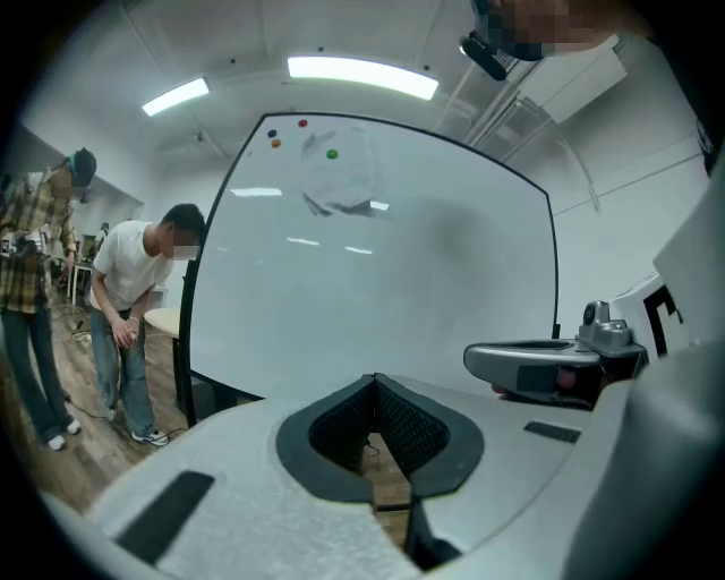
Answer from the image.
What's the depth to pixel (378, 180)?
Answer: 16.3 inches
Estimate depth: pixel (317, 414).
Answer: 2.4 inches
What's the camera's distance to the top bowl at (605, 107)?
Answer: not found
